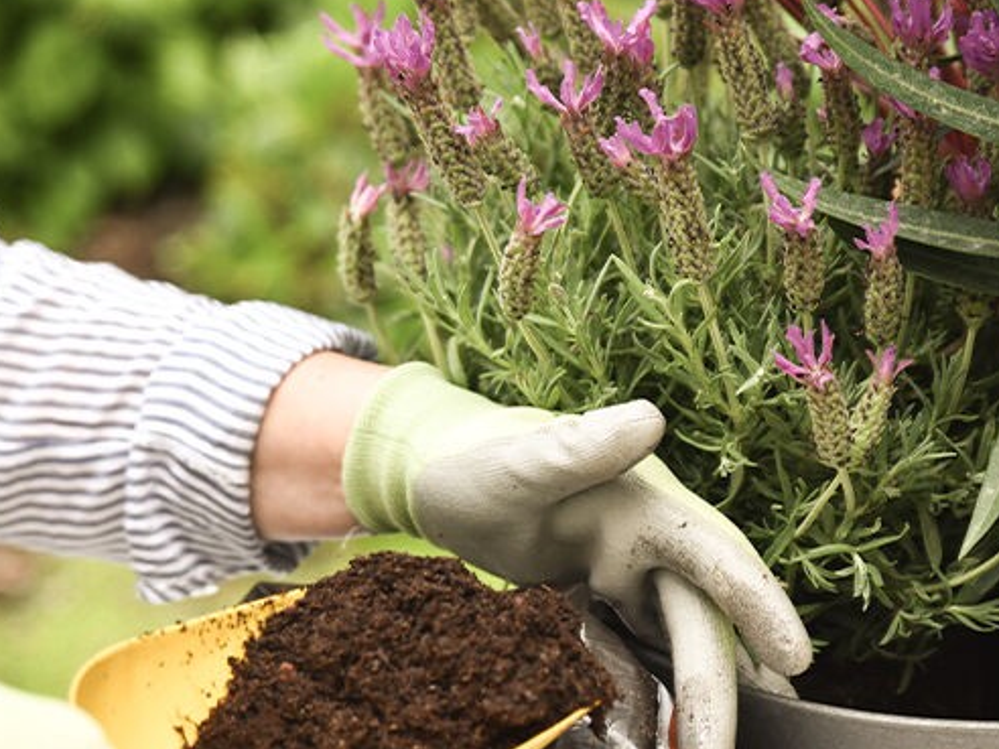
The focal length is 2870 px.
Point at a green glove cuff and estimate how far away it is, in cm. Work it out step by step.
Position in the image: (405, 443)
Edges: (356, 520), (447, 378)
Apparent size = sqrt((447 - 356)^2 + (520 - 378)^2) = 169 px
Actual size ≈ 7.4 cm
Distance = focal length * actual size / apparent size = 2870 * 7.4 / 169 = 125.7 cm
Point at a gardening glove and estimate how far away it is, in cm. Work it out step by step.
Position in the image: (579, 530)
Edges: (372, 396), (794, 672)
Apparent size = sqrt((794 - 372)^2 + (672 - 396)^2) = 504 px
Actual size ≈ 20.4 cm
Distance = focal length * actual size / apparent size = 2870 * 20.4 / 504 = 116.2 cm
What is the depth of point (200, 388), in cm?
133.4
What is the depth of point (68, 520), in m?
1.40
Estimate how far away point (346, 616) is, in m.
1.06
